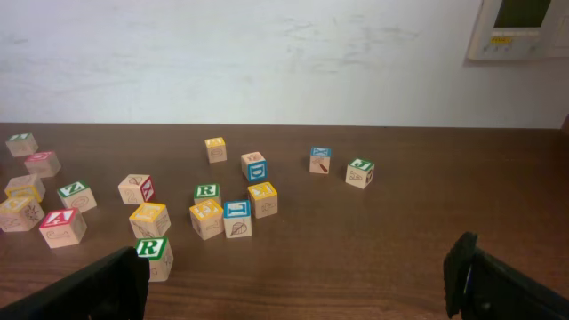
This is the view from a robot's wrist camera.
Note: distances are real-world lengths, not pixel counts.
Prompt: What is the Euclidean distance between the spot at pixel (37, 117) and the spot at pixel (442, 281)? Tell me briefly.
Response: Estimated: 81.8 cm.

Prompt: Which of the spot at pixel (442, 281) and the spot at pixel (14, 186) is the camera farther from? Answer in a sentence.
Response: The spot at pixel (14, 186) is more distant.

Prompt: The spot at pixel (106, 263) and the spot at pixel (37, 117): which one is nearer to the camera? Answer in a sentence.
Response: The closer one is the spot at pixel (106, 263).

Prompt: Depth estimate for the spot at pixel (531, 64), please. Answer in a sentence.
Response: The camera is 54.7 cm from the spot at pixel (531, 64).

